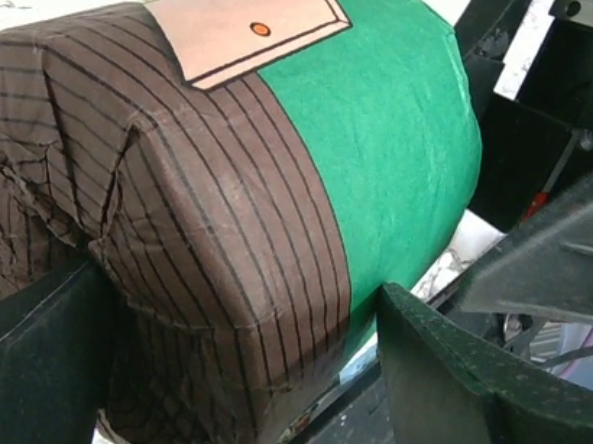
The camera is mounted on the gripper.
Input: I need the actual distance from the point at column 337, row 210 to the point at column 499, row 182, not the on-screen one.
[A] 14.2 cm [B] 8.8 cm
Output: [A]
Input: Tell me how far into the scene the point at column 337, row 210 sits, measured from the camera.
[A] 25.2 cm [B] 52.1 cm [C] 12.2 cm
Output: [C]
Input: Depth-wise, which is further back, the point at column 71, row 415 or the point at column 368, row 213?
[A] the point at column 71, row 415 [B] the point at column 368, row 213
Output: [B]
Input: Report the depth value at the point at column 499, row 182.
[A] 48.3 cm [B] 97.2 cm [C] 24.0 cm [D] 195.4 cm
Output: [C]
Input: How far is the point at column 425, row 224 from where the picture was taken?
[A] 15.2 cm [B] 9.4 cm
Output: [A]
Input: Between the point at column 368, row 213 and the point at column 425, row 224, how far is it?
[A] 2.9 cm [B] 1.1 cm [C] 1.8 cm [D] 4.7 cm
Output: [A]
